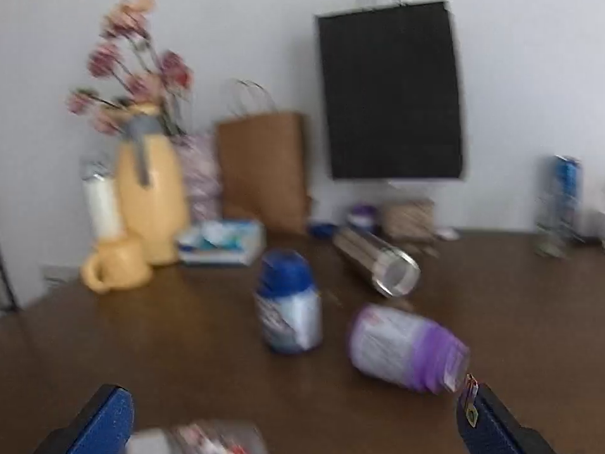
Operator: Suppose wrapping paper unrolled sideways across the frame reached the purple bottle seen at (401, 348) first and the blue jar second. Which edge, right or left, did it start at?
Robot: right
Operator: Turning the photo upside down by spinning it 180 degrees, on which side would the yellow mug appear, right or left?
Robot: right
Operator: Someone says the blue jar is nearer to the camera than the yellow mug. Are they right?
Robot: yes
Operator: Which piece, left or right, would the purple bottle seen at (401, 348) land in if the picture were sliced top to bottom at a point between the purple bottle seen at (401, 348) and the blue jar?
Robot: right
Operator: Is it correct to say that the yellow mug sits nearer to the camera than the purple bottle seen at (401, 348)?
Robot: no
